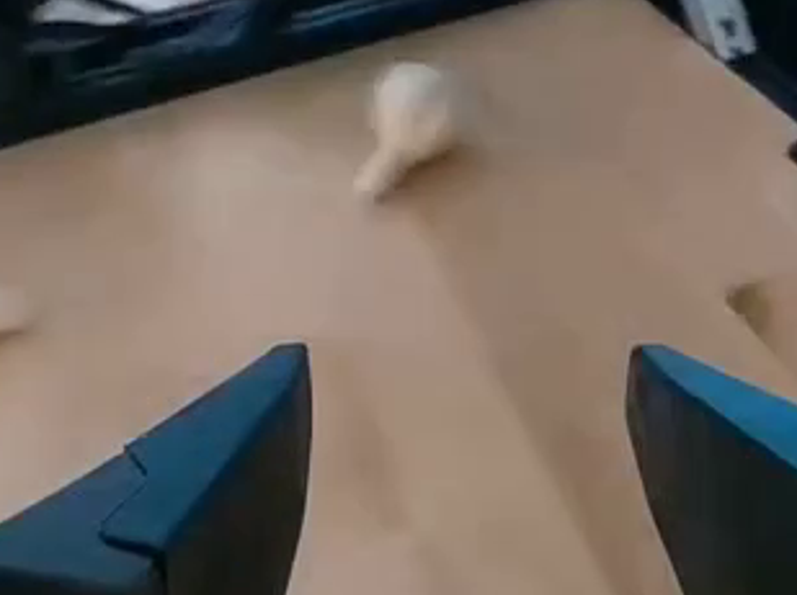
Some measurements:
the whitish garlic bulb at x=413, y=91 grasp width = 3.7 cm
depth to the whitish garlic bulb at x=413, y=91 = 37.5 cm
